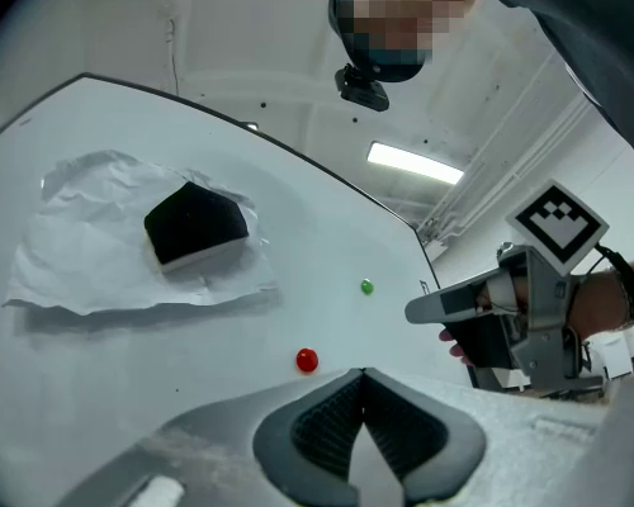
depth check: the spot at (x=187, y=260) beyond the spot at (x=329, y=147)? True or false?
false
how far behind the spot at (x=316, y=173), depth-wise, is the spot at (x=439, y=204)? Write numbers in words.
one hundred ninety-six centimetres
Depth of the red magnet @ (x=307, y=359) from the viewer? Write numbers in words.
twenty-one centimetres
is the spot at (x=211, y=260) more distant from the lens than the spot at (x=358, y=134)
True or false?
false
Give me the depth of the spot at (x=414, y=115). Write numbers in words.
one hundred ninety-nine centimetres
